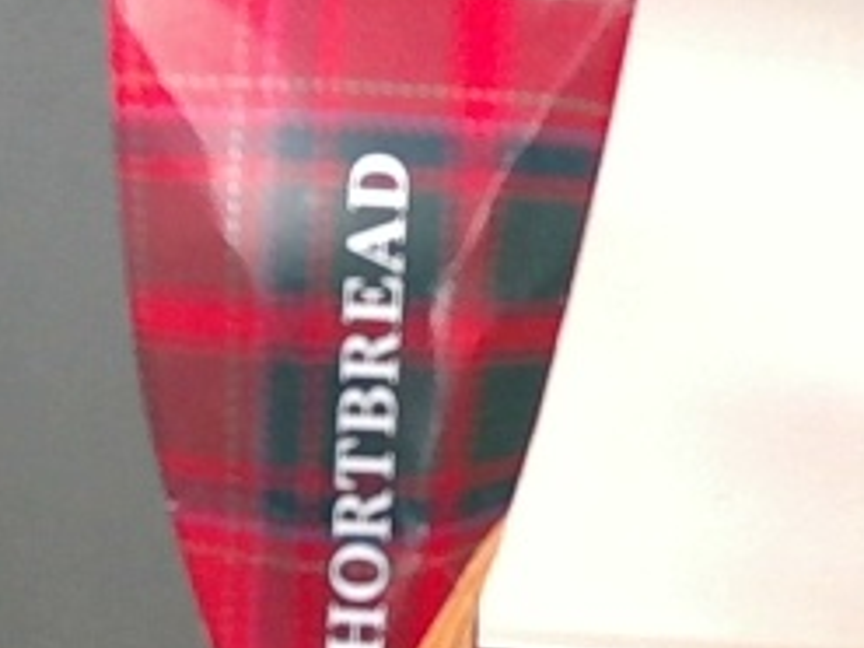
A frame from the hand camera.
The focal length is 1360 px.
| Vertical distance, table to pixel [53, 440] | 0 mm |
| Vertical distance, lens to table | 474 mm |
